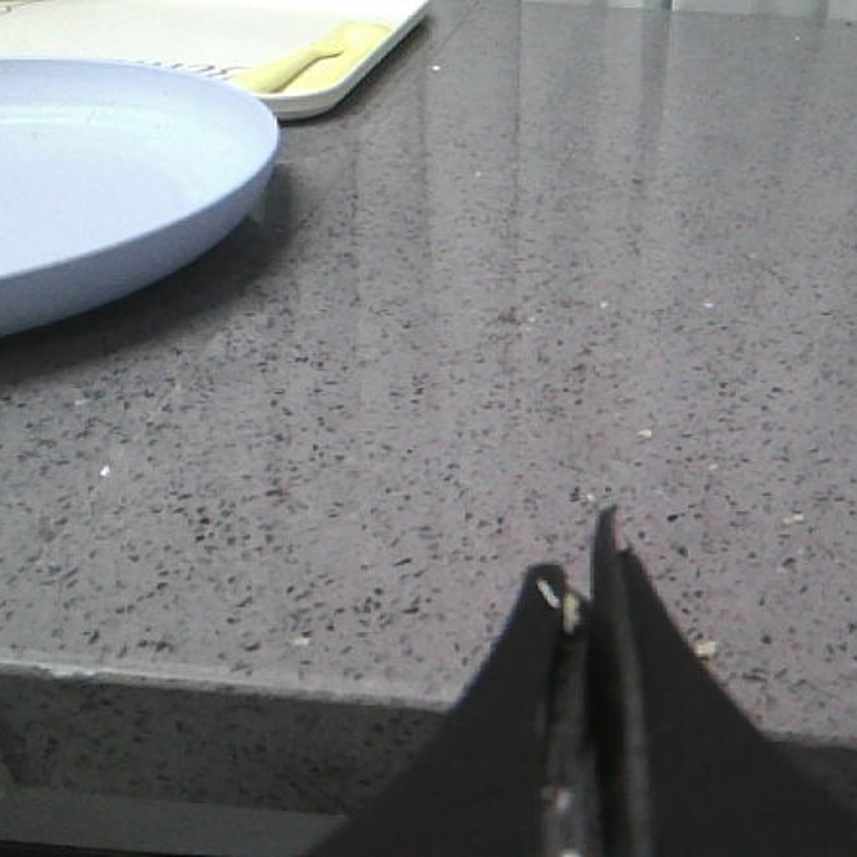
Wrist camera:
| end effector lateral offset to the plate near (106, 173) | 19 cm left |
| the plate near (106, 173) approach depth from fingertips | 28 cm |
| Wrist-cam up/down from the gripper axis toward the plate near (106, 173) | up |
